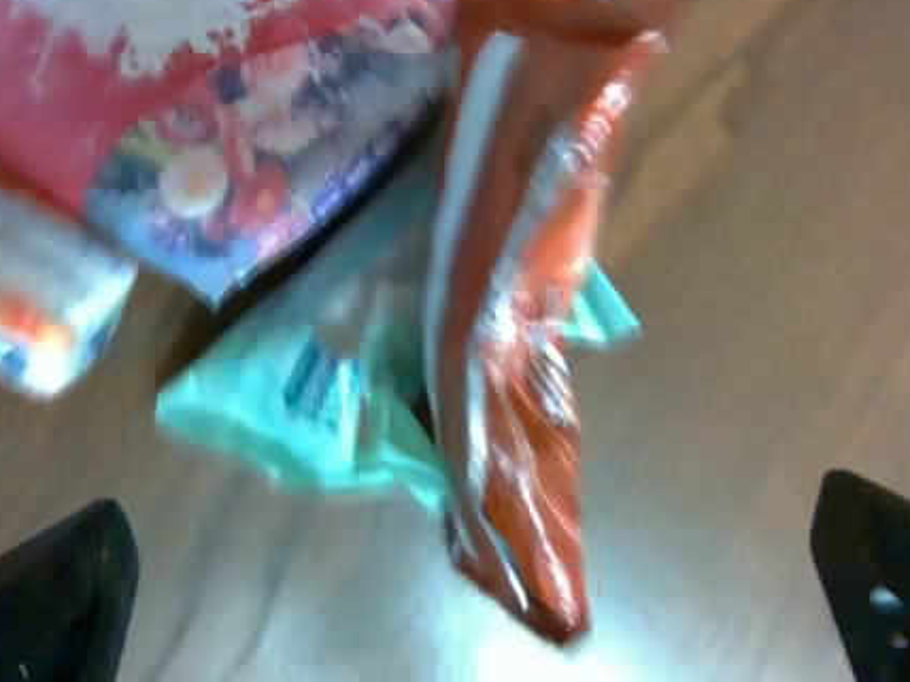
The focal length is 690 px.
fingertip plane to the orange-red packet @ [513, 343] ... 6 centimeters.
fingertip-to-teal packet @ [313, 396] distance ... 8 centimeters.
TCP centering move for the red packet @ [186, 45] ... Left by 5 centimeters / up by 6 centimeters.
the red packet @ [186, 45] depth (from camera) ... 13 centimeters.
